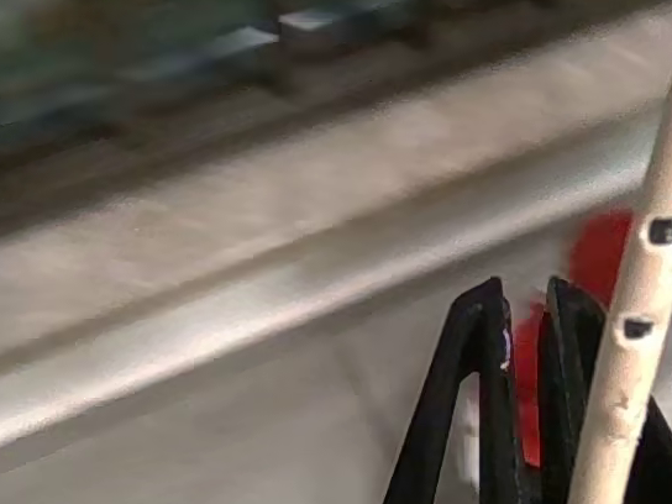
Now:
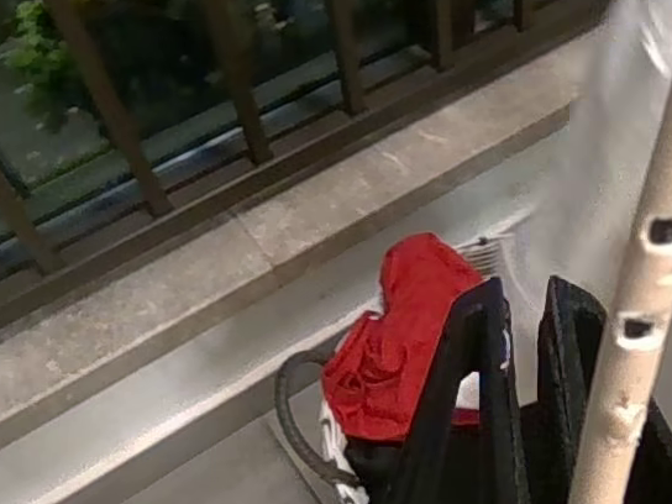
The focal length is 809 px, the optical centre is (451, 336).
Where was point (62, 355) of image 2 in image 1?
[140, 253]
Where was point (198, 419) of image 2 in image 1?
[276, 330]
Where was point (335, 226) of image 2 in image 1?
[495, 151]
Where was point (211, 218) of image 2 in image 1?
[347, 109]
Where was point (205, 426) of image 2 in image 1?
[278, 339]
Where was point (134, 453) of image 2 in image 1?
[195, 360]
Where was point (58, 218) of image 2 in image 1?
[160, 77]
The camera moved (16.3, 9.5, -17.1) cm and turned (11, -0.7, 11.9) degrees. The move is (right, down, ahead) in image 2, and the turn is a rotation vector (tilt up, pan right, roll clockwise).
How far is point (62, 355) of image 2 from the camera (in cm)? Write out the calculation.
Same point in image 1: (140, 253)
Lens distortion: small
Corrected for the turn = (140, 253) rotated by (-11, 0.7, -11.9) degrees = (155, 473)
Shift in y = 473 - 355 = 118 px
Pixels from centre = 473 - 336 = 137 px
Depth = (focal length * move down - pixels from centre * move ahead) / shift = (809 * 9.5 - 137 * (-17.1)) / 118 = (7685.5 - (-2342.7)) / 118 = 10028.2 / 118 = 85.0 cm
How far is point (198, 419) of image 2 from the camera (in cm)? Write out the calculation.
Same point in image 1: (276, 330)
Lens distortion: small
Corrected for the turn = (276, 330) rotated by (-11, 0.7, -11.9) degrees = (302, 522)
Shift in x = 302 - 198 = 104 px
Pixels from centre = 302 - 451 = -149 px
Depth = (focal length * move right - pixels from centre * move ahead) / shift = (809 * 16.3 - (-149) * (-17.1)) / 104 = (13186.7 - 2547.9) / 104 = 10638.8 / 104 = 102.3 cm
